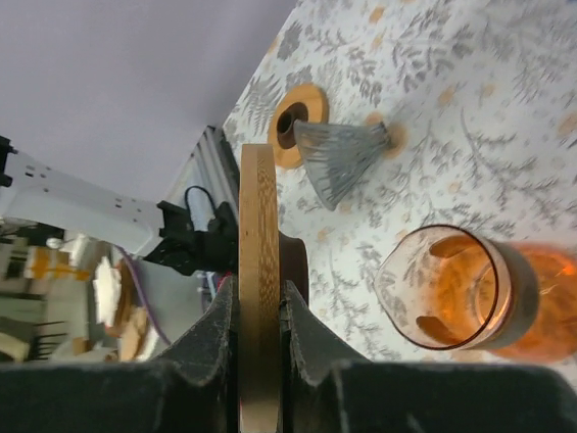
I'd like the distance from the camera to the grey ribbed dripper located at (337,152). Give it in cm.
~41.5 centimeters
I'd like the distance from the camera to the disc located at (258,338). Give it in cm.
~11.2 centimeters
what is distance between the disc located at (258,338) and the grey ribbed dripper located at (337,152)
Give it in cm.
~33.4 centimeters
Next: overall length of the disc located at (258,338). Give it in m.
~0.097 meters
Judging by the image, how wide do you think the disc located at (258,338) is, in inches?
~0.5 inches
